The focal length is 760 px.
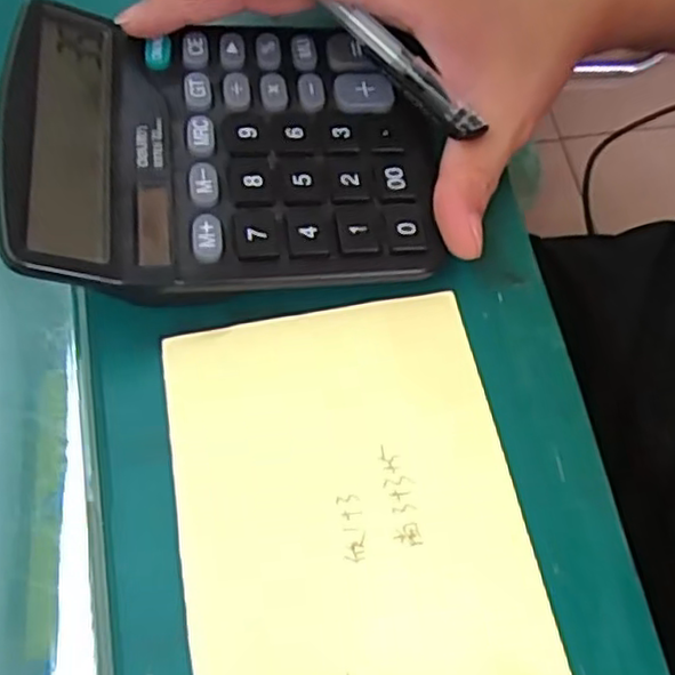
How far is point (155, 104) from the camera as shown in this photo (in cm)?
27.1

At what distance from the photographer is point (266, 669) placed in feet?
0.701

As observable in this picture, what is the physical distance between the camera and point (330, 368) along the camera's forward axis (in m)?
0.255

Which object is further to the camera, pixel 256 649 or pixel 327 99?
pixel 327 99

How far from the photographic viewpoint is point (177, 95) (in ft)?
0.895

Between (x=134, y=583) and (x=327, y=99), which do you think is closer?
(x=134, y=583)

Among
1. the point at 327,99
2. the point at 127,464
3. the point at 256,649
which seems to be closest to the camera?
the point at 256,649

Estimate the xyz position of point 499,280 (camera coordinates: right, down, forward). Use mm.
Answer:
(57, -20, 267)

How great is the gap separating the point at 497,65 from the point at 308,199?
0.274 feet

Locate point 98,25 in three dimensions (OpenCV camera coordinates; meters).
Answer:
(-0.089, -0.116, 0.276)

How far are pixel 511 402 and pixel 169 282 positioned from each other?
4.61 inches

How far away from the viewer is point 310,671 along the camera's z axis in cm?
21.4

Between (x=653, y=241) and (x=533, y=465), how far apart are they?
309 millimetres

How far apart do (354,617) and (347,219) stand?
125mm

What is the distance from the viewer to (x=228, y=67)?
0.281 m

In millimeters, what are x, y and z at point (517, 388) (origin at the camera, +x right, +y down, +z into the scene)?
(60, 17, 253)

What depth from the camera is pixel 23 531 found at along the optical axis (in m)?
0.256

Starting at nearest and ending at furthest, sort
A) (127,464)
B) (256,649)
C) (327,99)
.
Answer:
(256,649) < (127,464) < (327,99)

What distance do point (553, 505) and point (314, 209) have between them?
0.402 feet

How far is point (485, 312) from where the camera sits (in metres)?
0.264

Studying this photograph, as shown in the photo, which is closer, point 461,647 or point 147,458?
point 461,647

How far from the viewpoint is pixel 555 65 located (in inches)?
10.99

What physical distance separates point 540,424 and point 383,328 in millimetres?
60
